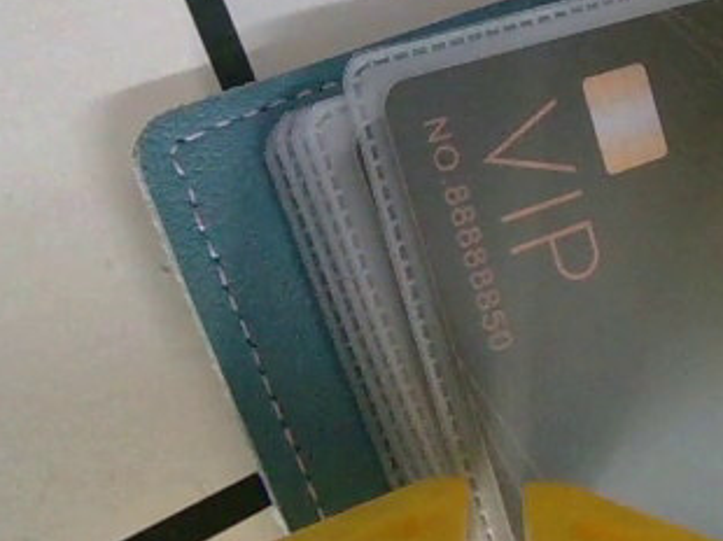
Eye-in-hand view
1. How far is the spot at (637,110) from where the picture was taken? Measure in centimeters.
Its depth is about 10.1 centimeters.
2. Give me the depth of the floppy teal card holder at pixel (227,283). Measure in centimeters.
The floppy teal card holder at pixel (227,283) sits about 9.4 centimeters away.
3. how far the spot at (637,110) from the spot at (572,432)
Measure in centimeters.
Best guess: 3.6 centimeters.
